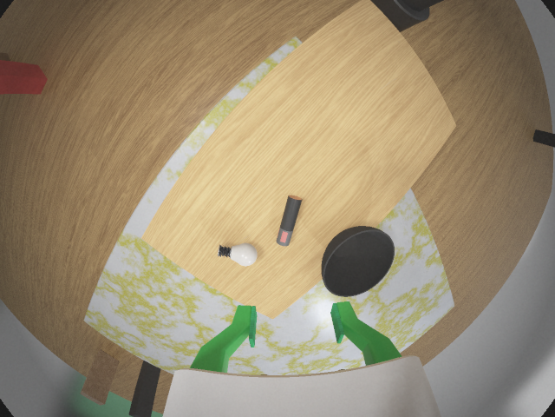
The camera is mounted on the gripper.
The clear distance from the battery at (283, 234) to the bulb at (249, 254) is 2.8 centimetres.
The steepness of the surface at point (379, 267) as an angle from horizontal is 73°.
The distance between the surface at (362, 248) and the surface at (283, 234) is 13.2 centimetres.
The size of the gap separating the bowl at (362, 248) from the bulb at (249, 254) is 8.5 centimetres.
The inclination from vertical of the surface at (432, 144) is 90°.
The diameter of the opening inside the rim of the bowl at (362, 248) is 10.3 centimetres.
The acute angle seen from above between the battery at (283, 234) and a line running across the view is 76°.
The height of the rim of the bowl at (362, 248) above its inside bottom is 5.5 centimetres.
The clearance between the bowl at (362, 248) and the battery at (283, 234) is 4.7 centimetres.
